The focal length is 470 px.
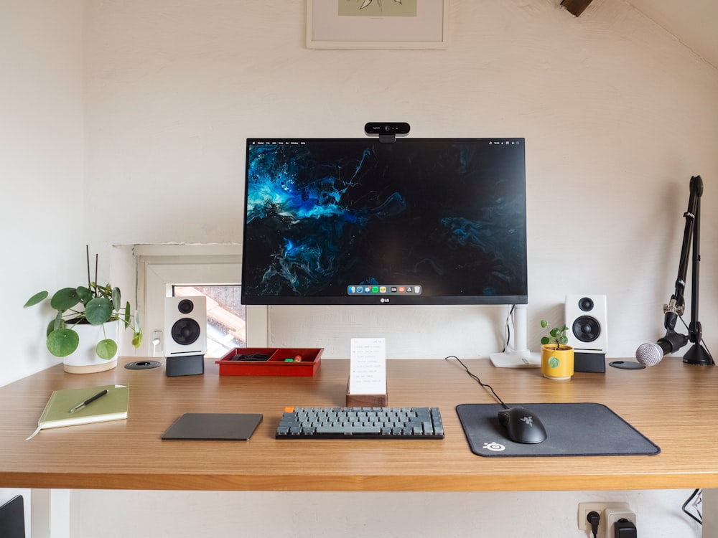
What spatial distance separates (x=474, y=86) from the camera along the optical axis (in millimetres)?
1438

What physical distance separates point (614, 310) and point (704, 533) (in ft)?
1.97

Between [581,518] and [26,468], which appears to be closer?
[26,468]

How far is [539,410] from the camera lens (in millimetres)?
932

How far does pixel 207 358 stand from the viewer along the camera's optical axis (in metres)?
1.43

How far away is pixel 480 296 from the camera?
3.80ft

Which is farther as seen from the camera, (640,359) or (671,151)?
(671,151)

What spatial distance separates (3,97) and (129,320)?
0.64 metres

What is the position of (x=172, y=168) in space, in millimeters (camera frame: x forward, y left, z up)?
(1454, 578, 311)

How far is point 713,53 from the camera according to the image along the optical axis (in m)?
1.39

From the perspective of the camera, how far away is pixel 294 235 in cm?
116

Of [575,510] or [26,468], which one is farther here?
[575,510]

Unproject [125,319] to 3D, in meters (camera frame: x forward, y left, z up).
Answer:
(1.38, 0.69, -0.15)

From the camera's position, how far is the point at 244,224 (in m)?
1.15

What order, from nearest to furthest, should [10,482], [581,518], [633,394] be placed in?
[10,482]
[633,394]
[581,518]

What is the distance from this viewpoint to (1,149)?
112 centimetres

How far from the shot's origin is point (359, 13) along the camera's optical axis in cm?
144

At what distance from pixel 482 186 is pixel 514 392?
50cm

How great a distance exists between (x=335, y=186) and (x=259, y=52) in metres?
0.60

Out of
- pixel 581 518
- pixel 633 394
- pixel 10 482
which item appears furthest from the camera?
pixel 581 518

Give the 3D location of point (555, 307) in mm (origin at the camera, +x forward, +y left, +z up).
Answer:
(1449, -607, -119)

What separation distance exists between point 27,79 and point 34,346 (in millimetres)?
687

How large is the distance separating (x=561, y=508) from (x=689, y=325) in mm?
660
